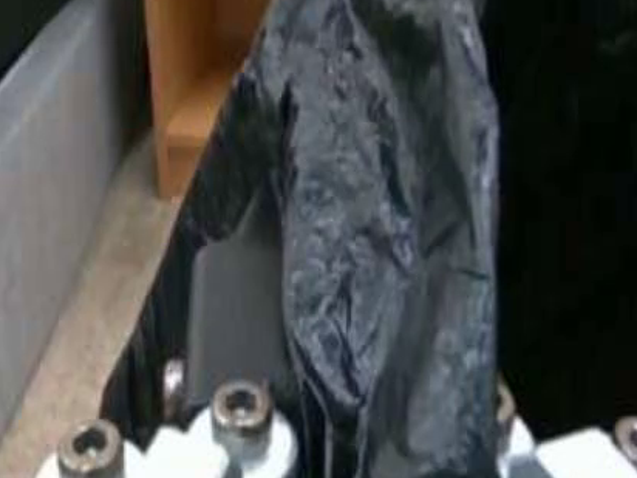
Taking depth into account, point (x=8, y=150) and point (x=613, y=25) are 57.3 cm apart.
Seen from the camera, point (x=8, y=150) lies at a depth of 64.2 cm.
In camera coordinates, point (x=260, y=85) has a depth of 12.8 cm.
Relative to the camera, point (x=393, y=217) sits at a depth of 10.9 cm.
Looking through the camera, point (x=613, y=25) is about 18.4 cm away.
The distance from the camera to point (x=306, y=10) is 13.0 cm.
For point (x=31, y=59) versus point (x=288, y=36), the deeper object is point (x=31, y=59).
